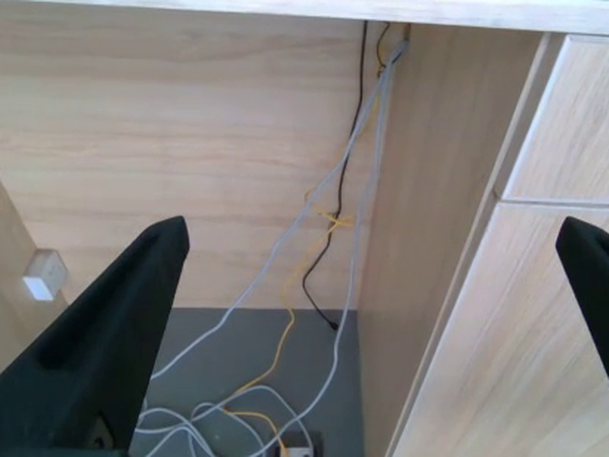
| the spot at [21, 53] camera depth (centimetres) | 86.6 |
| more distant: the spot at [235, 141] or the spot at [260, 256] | spot at [260, 256] |
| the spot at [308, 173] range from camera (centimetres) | 99.2 |
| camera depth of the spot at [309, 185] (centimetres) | 101.3 |
